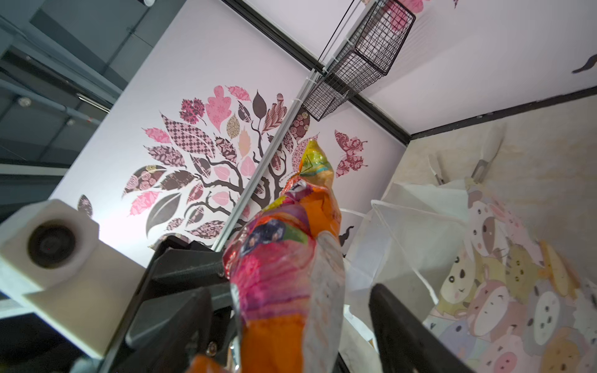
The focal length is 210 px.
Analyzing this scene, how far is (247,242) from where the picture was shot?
8.4 centimetres

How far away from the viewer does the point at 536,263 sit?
0.679 ft

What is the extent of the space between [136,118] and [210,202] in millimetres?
349

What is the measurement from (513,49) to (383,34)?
27.0 centimetres

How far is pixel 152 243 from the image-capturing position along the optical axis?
692 millimetres

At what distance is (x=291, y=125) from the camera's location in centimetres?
78.8

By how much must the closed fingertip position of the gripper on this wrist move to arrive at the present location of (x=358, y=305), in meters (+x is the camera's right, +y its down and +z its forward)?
(0.094, 0.111, 0.186)

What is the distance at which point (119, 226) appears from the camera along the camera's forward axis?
2.206 ft

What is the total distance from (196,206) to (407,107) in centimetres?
80.5

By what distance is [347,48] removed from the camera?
61.9 centimetres

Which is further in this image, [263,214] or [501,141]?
[501,141]

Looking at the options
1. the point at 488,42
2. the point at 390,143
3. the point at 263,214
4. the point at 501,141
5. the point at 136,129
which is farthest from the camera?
the point at 390,143

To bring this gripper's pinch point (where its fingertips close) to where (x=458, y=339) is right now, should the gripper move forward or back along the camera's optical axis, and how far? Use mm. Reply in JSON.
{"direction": "forward", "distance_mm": 93}

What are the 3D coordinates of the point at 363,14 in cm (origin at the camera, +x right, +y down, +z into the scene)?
(18.1, -37.4, 51.2)

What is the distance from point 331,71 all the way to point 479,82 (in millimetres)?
412

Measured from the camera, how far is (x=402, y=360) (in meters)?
0.074

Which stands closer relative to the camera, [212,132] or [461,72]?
[461,72]

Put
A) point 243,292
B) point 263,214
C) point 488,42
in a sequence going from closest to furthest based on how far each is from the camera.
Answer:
point 243,292, point 263,214, point 488,42

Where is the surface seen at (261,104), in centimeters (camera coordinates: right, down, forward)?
(-10.2, -24.8, 76.5)

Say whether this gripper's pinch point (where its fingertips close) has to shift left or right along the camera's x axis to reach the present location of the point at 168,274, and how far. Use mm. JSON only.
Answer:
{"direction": "left", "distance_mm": 79}

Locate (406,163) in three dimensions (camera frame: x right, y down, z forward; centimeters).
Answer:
(42.4, -4.8, 75.9)

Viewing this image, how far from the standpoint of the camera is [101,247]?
14.2 centimetres

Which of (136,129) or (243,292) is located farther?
(136,129)

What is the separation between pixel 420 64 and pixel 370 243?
0.527m

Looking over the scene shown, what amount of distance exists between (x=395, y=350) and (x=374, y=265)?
261mm

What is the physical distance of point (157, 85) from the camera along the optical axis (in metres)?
0.697

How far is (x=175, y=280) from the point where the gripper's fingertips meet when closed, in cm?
8.9
